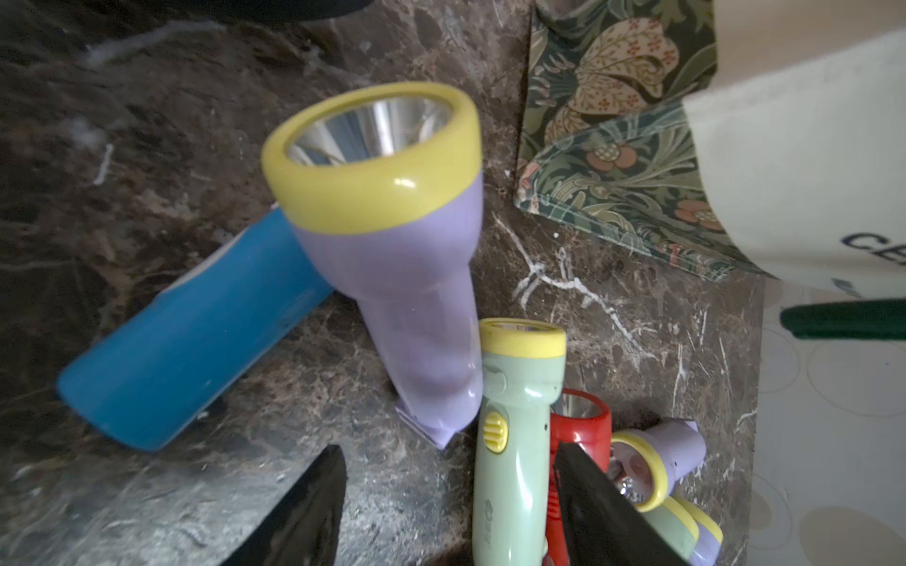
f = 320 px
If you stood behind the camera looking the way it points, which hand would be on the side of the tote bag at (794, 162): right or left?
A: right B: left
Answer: A
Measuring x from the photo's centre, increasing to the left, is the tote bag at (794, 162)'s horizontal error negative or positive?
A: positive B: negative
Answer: B
